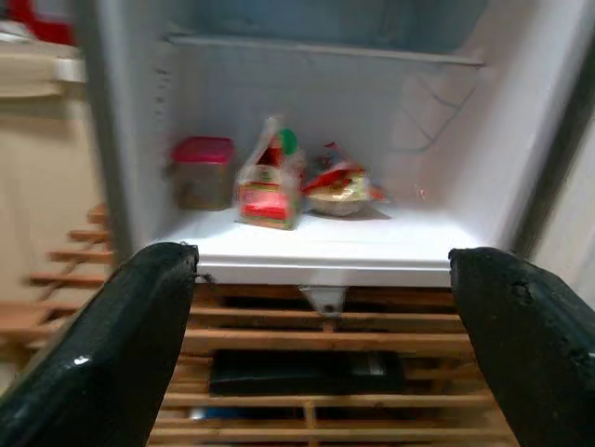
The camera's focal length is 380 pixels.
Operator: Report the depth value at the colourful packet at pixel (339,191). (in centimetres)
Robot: Depth: 44.2 centimetres.
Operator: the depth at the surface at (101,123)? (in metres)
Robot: It's 0.307 metres away.
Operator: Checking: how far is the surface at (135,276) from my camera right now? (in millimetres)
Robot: That's 73 millimetres.
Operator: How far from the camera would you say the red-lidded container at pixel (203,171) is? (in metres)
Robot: Roughly 0.424 metres from the viewpoint.
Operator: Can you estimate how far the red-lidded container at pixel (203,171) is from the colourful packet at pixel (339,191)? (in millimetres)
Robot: Roughly 159 millimetres in a straight line.
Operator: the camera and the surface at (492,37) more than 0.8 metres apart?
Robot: No.
